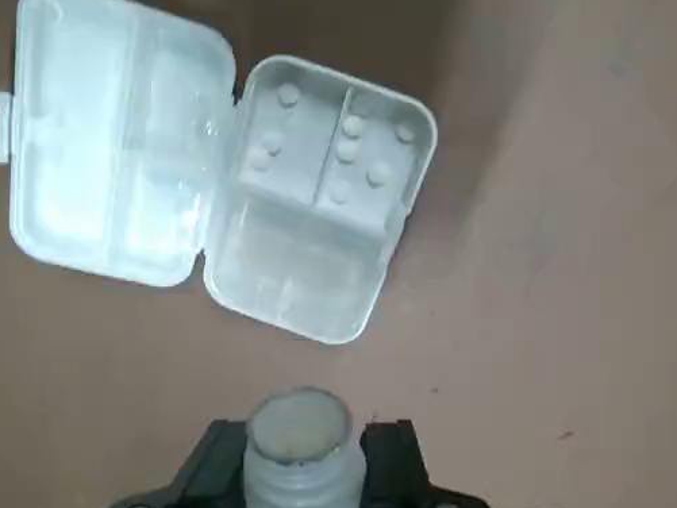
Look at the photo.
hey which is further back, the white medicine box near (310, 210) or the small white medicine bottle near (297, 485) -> the white medicine box
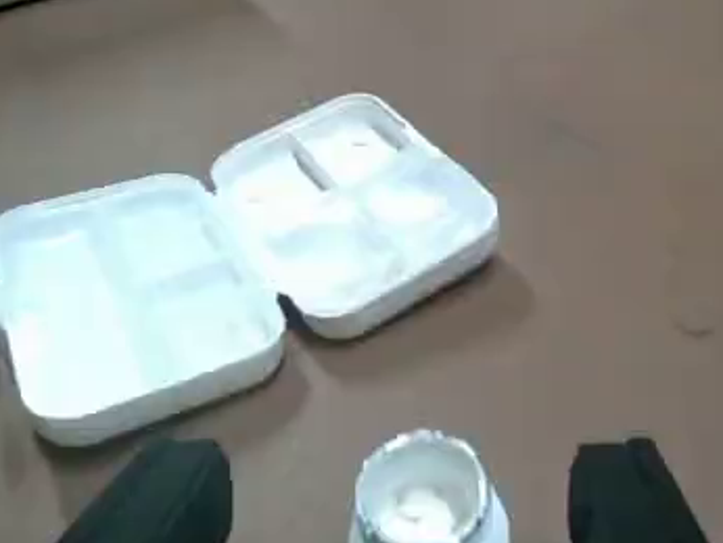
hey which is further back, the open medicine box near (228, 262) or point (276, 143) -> point (276, 143)
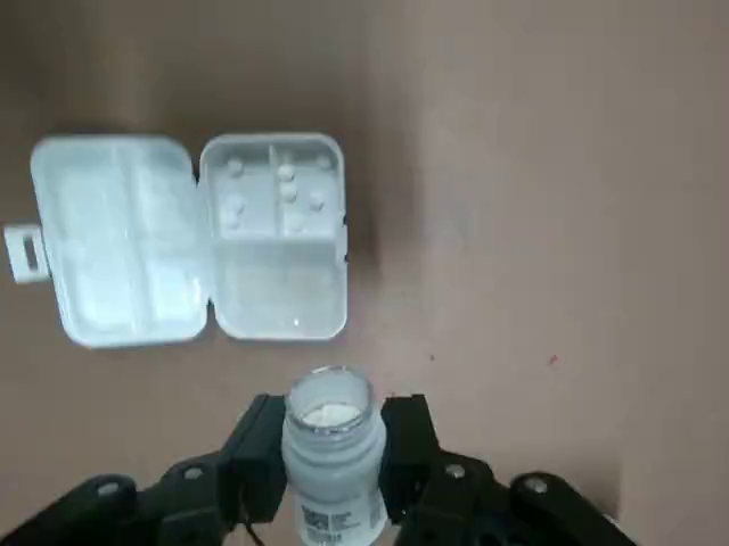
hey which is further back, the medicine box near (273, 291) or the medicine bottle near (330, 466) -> the medicine box
